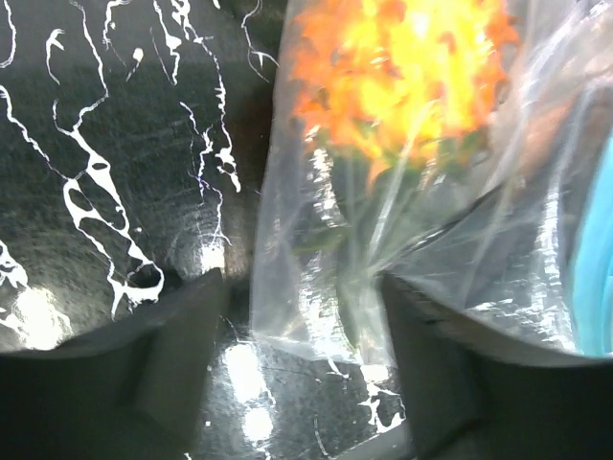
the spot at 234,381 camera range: 21.0 cm
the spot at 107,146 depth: 19.3 cm
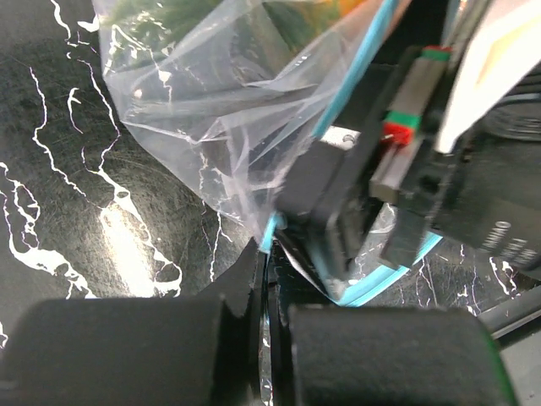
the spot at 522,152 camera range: 9.4 cm
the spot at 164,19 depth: 20.5 cm
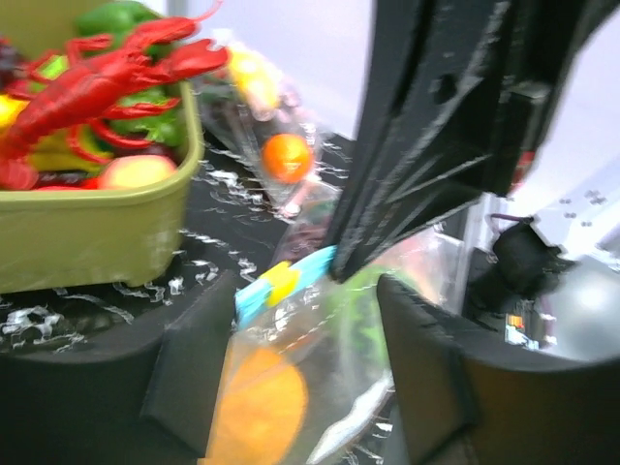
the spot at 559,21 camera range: 12.3 cm
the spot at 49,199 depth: 27.2 cm
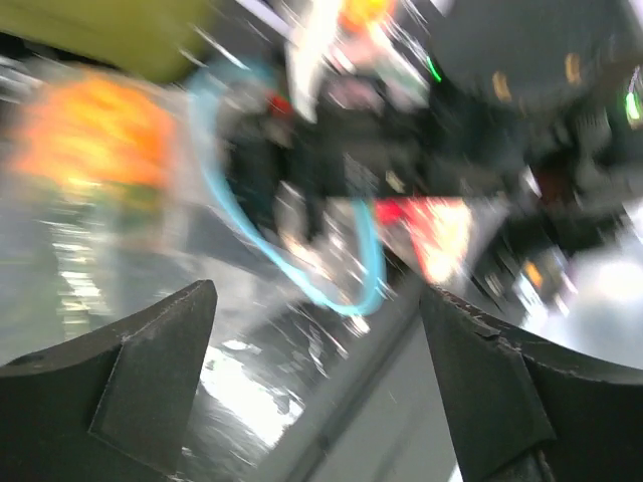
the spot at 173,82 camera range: 37.2 cm
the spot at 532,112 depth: 12.7 cm
